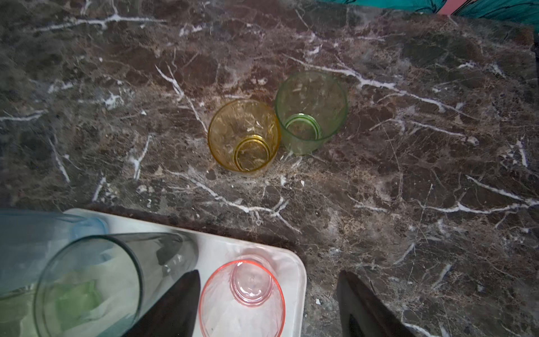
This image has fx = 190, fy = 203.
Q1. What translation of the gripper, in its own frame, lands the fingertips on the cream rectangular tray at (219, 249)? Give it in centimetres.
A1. 6.7 cm to the left, 13.0 cm down and 14.1 cm forward

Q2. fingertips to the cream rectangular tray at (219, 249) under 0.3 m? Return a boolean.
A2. true

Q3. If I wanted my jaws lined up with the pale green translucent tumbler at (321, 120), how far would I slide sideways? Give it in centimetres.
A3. 8.9 cm to the right

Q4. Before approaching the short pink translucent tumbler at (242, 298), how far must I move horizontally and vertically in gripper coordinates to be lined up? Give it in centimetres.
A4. 3.2 cm to the left and 17.7 cm down

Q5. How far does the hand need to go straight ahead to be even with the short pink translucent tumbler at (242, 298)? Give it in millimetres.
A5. 102 mm

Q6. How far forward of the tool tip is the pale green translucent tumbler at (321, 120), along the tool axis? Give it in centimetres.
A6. 24.0 cm

